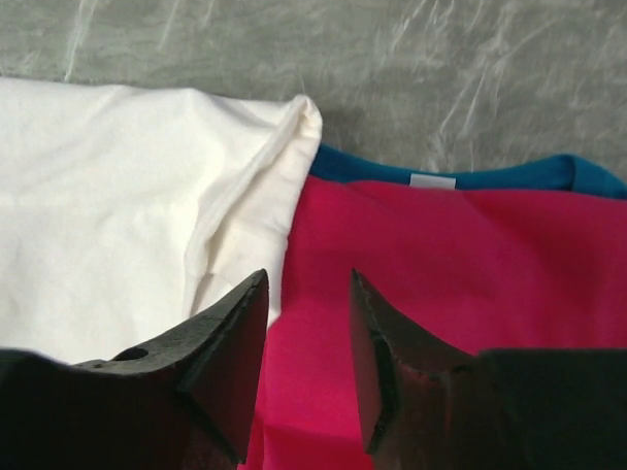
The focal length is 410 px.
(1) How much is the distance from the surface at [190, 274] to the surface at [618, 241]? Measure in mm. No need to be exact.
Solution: ~198 mm
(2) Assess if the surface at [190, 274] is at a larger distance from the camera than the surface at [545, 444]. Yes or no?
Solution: yes
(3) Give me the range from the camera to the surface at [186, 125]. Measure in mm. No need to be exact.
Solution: 211 mm, roughly.
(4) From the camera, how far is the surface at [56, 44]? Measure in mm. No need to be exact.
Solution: Depth: 213 mm.
